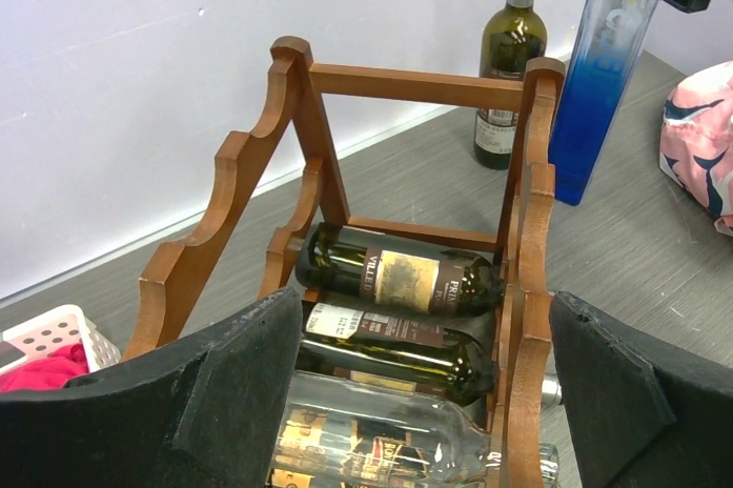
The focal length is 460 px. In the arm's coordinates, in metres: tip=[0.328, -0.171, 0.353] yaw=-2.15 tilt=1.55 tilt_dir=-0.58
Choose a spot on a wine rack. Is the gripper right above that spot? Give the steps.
Wine rack: pixel (179, 268)
Going straight down, the gripper lands at: (433, 462)
Gap right in the picture ≈ -0.140 m
Gap up in the picture ≈ 0.068 m
Picture right, in the arm's axes = (cos(yaw), sin(yaw)) = (cos(-2.15), sin(-2.15)) = (-0.547, -0.837)
Picture up, in the arm's axes = (-sin(yaw), cos(yaw)) = (0.837, -0.547)
Move = gap right · picture right + gap up · picture up = -0.140 · (-0.547, -0.837) + 0.068 · (0.837, -0.547) = (0.133, 0.080) m
Target = tip + move = (0.328, -0.171) + (0.133, 0.080) = (0.461, -0.091) m
Distance to move = √(0.133² + 0.080²) = 0.155 m
Lined up (within 0.02 m)? 0.155 ≥ 0.02, so no
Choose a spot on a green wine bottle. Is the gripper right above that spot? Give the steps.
Green wine bottle: pixel (395, 352)
Going straight down, the gripper lands at: (433, 462)
Gap right in the picture ≈ -0.034 m
Gap up in the picture ≈ 0.100 m
Picture right, in the arm's axes = (cos(yaw), sin(yaw)) = (cos(-2.15), sin(-2.15)) = (-0.547, -0.837)
Picture up, in the arm's axes = (-sin(yaw), cos(yaw)) = (0.837, -0.547)
Move = gap right · picture right + gap up · picture up = -0.034 · (-0.547, -0.837) + 0.100 · (0.837, -0.547) = (0.102, -0.026) m
Target = tip + move = (0.328, -0.171) + (0.102, -0.026) = (0.430, -0.197) m
Distance to move = √(0.102² + (-0.026)²) = 0.105 m
Lined up (within 0.02 m)? 0.105 ≥ 0.02, so no
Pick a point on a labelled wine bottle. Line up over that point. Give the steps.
Labelled wine bottle: pixel (395, 441)
Going straight down, the gripper lands at: (433, 462)
Gap right in the picture ≈ -0.028 m
Gap up in the picture ≈ 0.017 m
Picture right, in the arm's axes = (cos(yaw), sin(yaw)) = (cos(-2.15), sin(-2.15)) = (-0.547, -0.837)
Picture up, in the arm's axes = (-sin(yaw), cos(yaw)) = (0.837, -0.547)
Move = gap right · picture right + gap up · picture up = -0.028 · (-0.547, -0.837) + 0.017 · (0.837, -0.547) = (0.030, 0.014) m
Target = tip + move = (0.328, -0.171) + (0.030, 0.014) = (0.358, -0.157) m
Distance to move = √(0.030² + 0.014²) = 0.033 m
Lined up already (within 0.02 m)? 0.033 ≥ 0.02, so no
